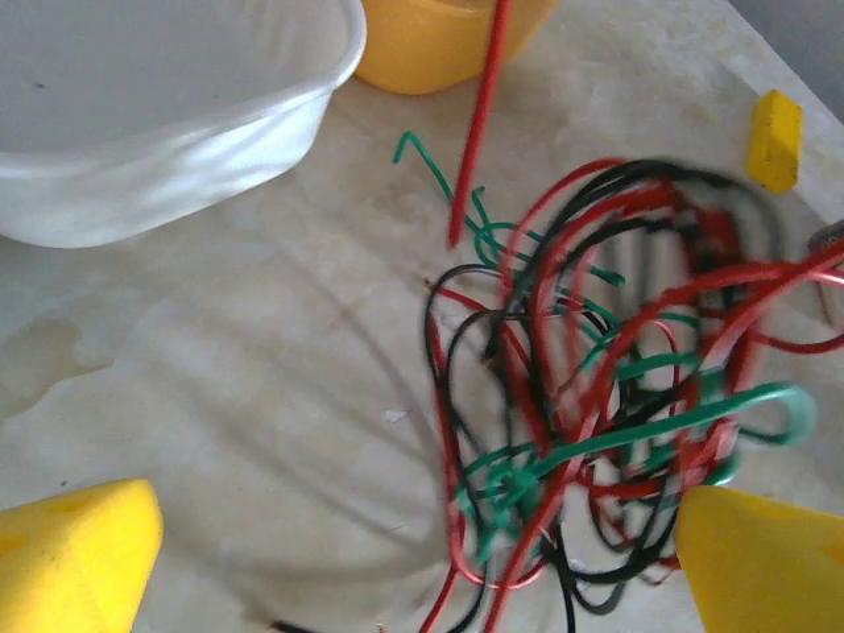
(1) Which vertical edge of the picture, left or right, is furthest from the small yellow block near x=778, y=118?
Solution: left
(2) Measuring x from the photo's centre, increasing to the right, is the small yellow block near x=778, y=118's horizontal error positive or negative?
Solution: positive
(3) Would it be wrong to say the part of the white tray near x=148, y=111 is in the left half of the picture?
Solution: no
